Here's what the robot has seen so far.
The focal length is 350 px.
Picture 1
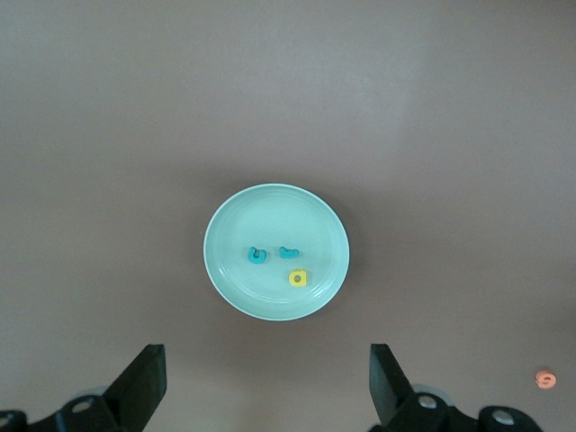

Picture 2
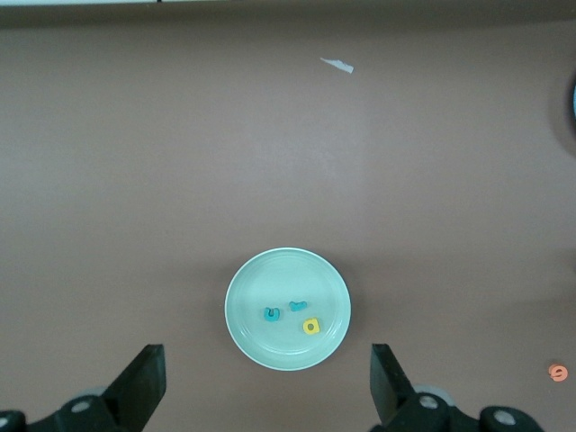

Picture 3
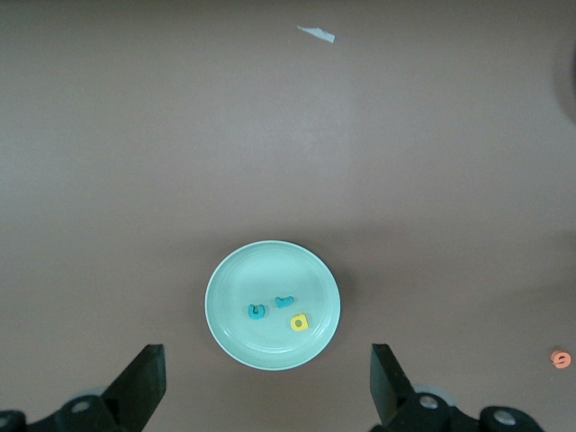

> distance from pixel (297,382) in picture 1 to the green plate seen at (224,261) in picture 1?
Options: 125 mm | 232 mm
232 mm
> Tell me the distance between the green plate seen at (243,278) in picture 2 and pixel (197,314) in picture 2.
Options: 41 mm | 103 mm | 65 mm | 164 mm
103 mm
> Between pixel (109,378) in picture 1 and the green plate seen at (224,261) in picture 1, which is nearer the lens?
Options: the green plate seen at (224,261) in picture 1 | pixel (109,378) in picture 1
the green plate seen at (224,261) in picture 1
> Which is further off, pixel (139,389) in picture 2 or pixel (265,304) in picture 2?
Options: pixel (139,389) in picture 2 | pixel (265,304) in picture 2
pixel (265,304) in picture 2
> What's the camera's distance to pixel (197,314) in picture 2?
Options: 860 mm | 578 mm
578 mm
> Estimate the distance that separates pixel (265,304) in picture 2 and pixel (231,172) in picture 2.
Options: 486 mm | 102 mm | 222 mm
222 mm
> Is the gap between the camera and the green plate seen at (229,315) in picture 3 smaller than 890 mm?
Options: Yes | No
Yes
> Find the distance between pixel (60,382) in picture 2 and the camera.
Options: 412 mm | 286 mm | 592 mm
592 mm
